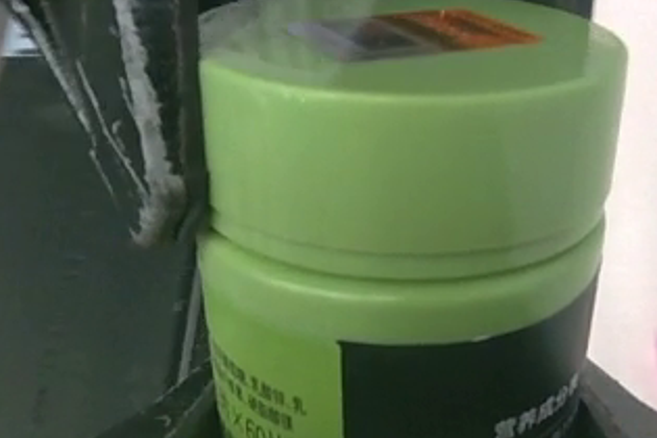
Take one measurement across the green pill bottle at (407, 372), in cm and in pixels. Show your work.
Actual span ≈ 4.4 cm
Edges: (215, 372), (578, 372)
Span in the image = 578 - 215 = 363 px
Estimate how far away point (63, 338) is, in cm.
38.5
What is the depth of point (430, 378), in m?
0.087
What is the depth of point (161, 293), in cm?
39.0
